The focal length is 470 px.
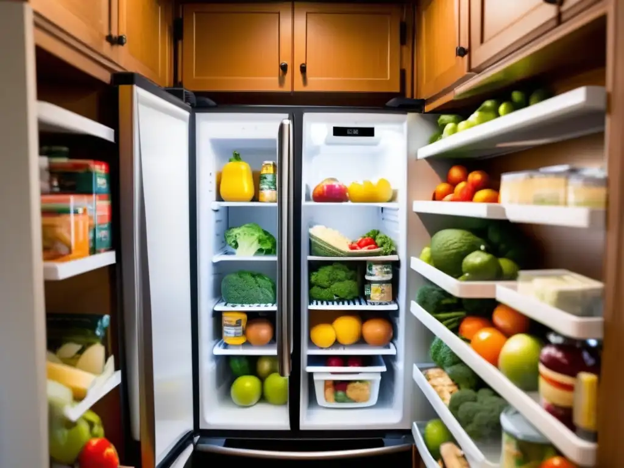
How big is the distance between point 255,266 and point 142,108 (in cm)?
104

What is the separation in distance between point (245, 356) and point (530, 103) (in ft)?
5.10

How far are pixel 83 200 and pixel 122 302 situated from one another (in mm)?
342

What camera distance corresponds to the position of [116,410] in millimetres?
1397

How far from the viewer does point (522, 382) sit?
43.5 inches

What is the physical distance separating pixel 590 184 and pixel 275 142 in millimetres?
1383

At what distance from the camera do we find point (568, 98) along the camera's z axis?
916 millimetres

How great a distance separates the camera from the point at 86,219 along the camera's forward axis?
1.18 m

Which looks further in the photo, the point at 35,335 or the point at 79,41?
the point at 79,41

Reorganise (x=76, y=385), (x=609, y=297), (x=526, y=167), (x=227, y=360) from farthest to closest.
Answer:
(x=227, y=360), (x=526, y=167), (x=76, y=385), (x=609, y=297)

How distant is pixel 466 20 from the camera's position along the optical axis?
144cm

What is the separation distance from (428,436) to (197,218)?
3.94ft

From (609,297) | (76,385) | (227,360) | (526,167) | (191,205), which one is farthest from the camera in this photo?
(227,360)

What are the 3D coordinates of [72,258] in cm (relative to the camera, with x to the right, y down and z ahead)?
(-58, 6, 112)

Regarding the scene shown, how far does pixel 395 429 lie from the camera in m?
1.91

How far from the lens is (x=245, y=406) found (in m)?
2.06

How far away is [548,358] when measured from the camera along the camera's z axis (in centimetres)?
98

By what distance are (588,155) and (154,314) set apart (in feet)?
4.33

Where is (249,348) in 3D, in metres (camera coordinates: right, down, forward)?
(-0.27, 0.50, 2.04)

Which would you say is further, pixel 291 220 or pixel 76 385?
pixel 291 220

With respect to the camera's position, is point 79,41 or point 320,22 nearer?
point 79,41

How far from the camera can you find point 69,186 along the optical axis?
1208 millimetres

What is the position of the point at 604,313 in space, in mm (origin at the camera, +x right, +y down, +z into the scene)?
(535, 146, 854)
